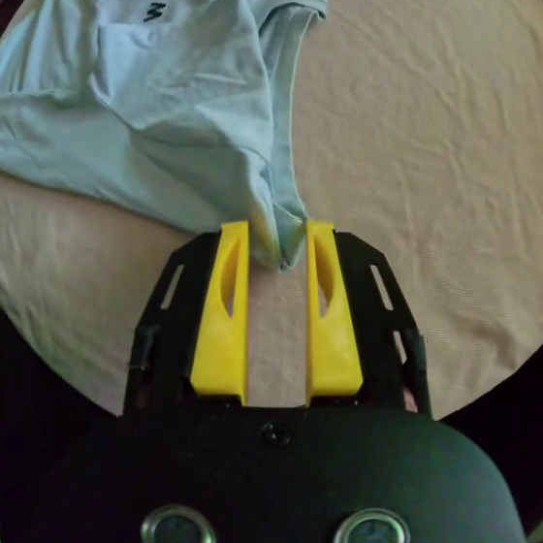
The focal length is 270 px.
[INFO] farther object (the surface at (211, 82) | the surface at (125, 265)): the surface at (125, 265)
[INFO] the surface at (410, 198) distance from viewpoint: 16.2 cm
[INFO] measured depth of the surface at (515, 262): 15.4 cm
